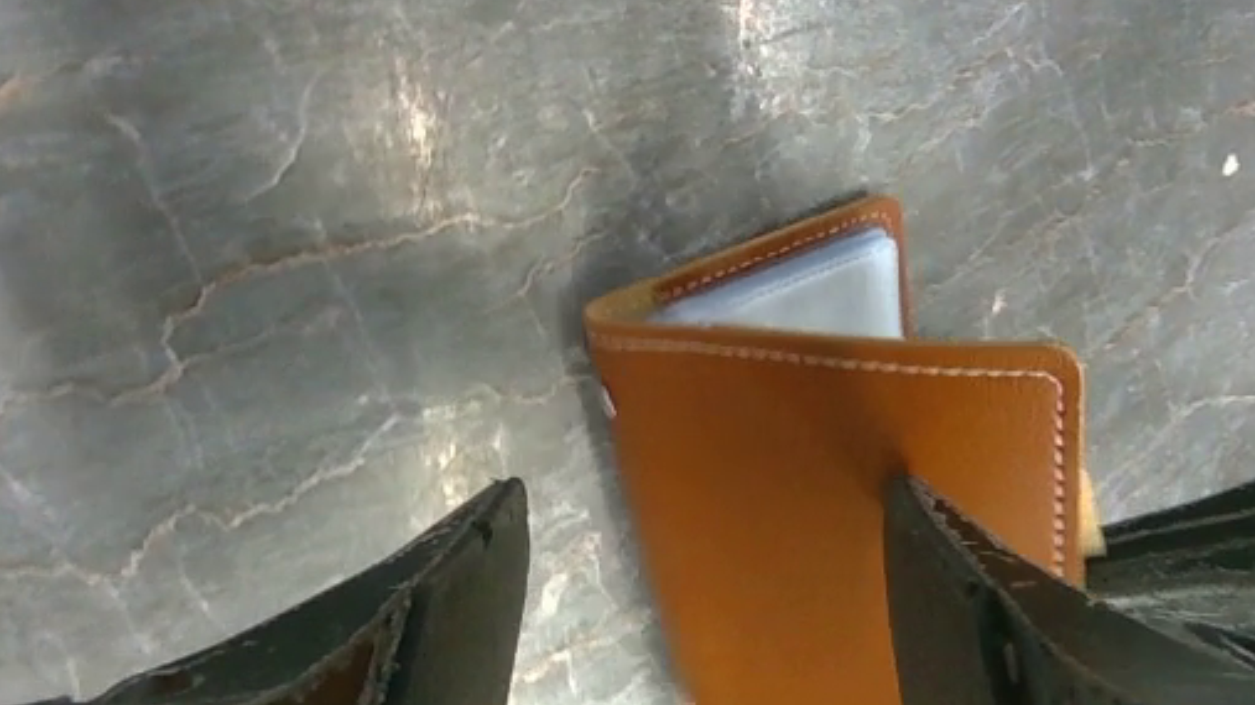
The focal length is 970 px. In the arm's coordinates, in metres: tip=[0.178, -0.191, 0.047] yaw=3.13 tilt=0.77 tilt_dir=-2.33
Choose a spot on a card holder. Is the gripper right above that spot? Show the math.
Card holder: pixel (763, 406)
Going straight down, the gripper lands at: (585, 427)
Gap right in the picture ≈ 0.016 m
Gap up in the picture ≈ 0.011 m
Picture right, in the arm's axes = (cos(yaw), sin(yaw)) = (cos(3.13), sin(3.13)) = (-1.000, 0.012)
Picture up, in the arm's axes = (-sin(yaw), cos(yaw)) = (-0.012, -1.000)
Move = gap right × picture right + gap up × picture up = 0.016 × (-1.000, 0.012) + 0.011 × (-0.012, -1.000) = (-0.016, -0.011) m
Target = tip + move = (0.178, -0.191) + (-0.016, -0.011) = (0.162, -0.202) m
Length of the move = √((-0.016)² + (-0.011)²) = 0.019 m
Lined up (within 0.02 m)? 0.019 < 0.02, so yes
